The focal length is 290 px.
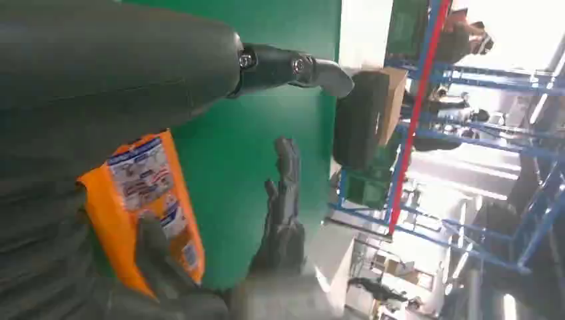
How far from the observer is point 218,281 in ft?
1.634
